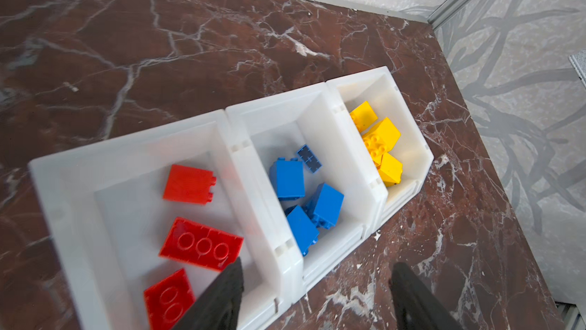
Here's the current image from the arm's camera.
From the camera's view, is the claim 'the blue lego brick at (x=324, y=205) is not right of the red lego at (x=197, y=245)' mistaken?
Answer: Yes.
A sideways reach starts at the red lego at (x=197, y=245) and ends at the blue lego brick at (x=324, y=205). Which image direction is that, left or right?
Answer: Right.
